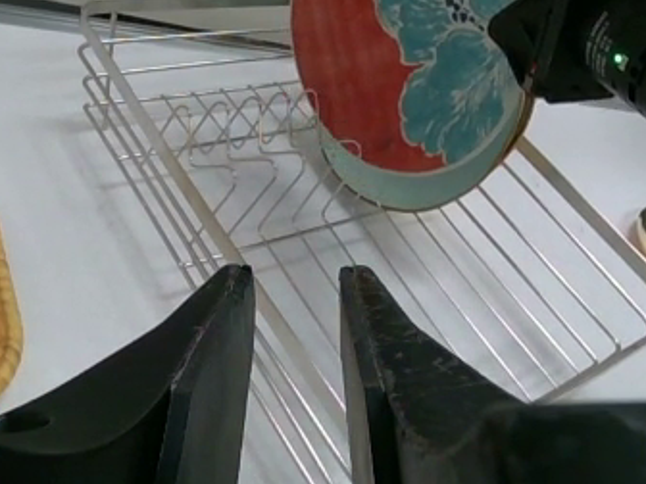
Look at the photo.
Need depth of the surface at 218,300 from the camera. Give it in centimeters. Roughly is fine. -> Roughly 12 centimeters.
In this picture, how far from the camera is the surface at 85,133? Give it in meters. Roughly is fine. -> Roughly 0.59 meters.
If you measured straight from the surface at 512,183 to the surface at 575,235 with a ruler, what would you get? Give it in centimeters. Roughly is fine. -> Roughly 8 centimeters.
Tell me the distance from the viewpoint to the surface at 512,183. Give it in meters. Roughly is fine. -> Roughly 0.77 meters.
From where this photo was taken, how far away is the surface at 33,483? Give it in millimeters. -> Roughly 46 millimeters.
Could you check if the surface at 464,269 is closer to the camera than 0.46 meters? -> No.
